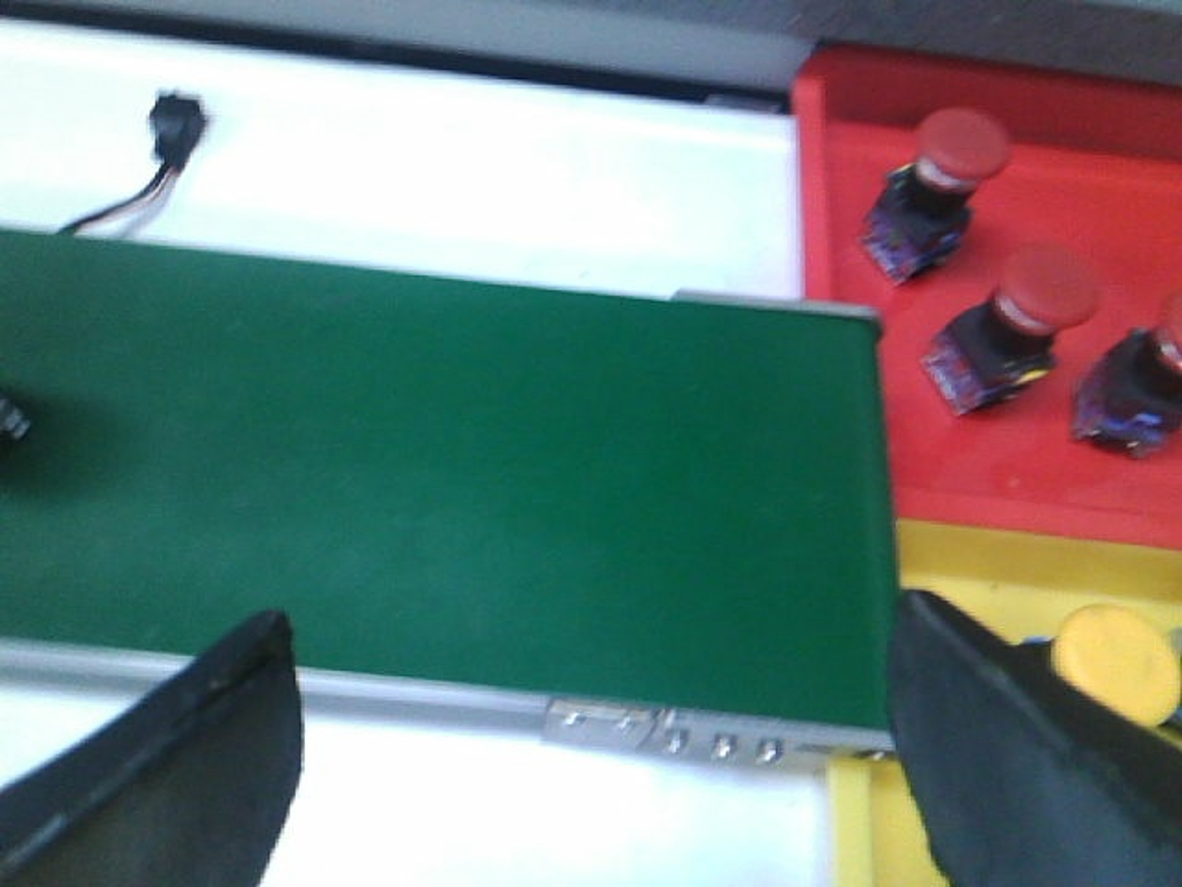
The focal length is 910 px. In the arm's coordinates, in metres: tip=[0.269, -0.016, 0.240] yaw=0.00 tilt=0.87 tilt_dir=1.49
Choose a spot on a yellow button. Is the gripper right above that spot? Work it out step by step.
Yellow button: at (1110, 655)
Spot straight below the gripper: (551, 840)
Offset right in the image: about 0.166 m
Offset up in the image: about 0.043 m
Image right, in the arm's axes = (cos(yaw), sin(yaw)) = (cos(0.00), sin(0.00)) = (1.000, 0.000)
Image up, in the arm's axes = (-sin(yaw), cos(yaw)) = (0.000, 1.000)
Move = offset right * image right + offset up * image up = 0.166 * (1.000, 0.000) + 0.043 * (0.000, 1.000) = (0.166, 0.043) m
Target = tip + move = (0.269, -0.016) + (0.166, 0.043) = (0.435, 0.027) m
Length of the move = sqrt(0.166^2 + 0.043^2) = 0.171 m
Lined up (within 0.02 m)? 0.171 >= 0.02, so no
